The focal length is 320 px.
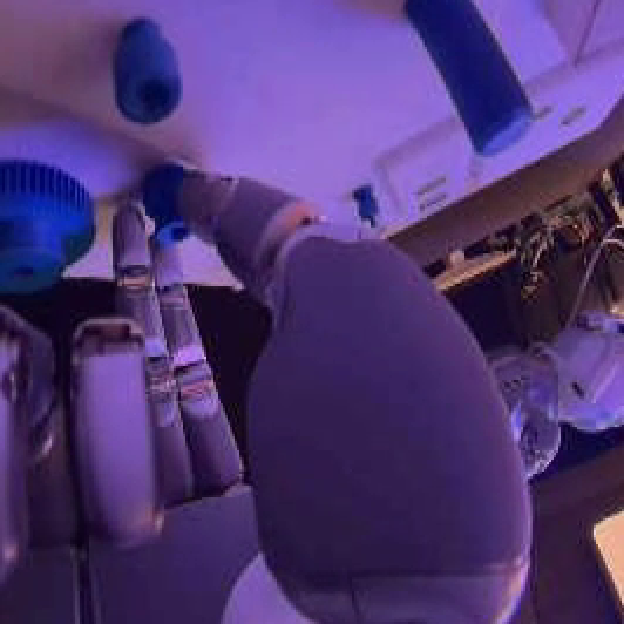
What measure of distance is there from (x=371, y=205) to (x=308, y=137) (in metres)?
0.084

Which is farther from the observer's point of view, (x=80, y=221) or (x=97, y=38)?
(x=80, y=221)

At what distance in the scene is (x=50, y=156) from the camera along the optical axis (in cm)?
7.5

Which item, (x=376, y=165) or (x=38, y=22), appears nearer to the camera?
(x=38, y=22)

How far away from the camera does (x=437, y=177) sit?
0.207 m

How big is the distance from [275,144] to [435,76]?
69 millimetres

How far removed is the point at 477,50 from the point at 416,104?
0.073 metres

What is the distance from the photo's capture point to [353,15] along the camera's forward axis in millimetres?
72

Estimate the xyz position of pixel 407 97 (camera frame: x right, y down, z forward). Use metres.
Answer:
(0.042, -0.071, 0.121)

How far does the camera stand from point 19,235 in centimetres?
7.4

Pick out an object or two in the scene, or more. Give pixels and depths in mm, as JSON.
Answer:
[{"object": "round blue ribbed gear", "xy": [17, 219], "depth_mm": 73}, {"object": "small blue peg", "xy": [163, 186], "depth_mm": 110}, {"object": "short blue stud", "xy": [144, 69], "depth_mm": 46}]

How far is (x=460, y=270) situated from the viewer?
155.8cm

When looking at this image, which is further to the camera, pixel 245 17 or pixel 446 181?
pixel 446 181

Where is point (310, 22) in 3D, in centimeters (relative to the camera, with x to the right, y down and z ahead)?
(0.2, -6.1, 7.1)

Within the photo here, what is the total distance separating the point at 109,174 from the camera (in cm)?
9.7

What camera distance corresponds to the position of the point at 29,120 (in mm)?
58

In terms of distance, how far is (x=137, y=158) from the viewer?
3.79 inches

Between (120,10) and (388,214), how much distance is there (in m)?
0.240
